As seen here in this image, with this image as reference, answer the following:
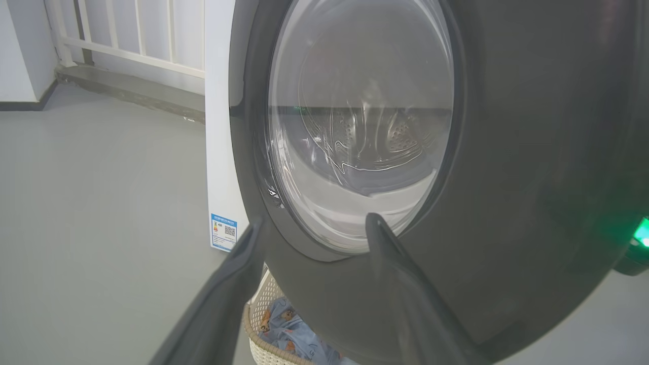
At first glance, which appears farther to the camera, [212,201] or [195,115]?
[195,115]

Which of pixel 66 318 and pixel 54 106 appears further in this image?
pixel 54 106

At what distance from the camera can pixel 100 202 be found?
70.2 cm

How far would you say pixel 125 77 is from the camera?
53.86 inches

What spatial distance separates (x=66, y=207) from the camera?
65.7 cm

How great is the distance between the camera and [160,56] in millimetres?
1221

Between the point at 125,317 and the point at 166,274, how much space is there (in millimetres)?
113

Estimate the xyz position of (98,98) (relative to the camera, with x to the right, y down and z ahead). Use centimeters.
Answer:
(-119.6, -52.4, 126.7)

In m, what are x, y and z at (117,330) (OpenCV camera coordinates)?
(-0.388, 0.250, 0.452)

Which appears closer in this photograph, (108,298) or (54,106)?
(108,298)

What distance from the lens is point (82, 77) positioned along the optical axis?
4.161ft

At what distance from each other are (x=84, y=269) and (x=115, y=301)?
12.1 cm

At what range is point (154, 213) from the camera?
71.5 centimetres

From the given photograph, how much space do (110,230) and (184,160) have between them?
407mm

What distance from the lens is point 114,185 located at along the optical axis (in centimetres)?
77.0

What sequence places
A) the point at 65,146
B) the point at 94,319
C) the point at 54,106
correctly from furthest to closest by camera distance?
the point at 54,106
the point at 65,146
the point at 94,319

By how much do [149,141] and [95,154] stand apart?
0.195 m

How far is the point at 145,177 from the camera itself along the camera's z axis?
838mm

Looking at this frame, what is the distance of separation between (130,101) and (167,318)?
130.7 cm

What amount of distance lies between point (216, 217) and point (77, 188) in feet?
1.696

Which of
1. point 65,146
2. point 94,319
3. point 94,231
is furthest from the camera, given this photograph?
point 65,146

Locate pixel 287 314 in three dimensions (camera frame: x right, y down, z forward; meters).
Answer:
(-0.080, 0.253, 0.535)

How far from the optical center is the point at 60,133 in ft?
3.042
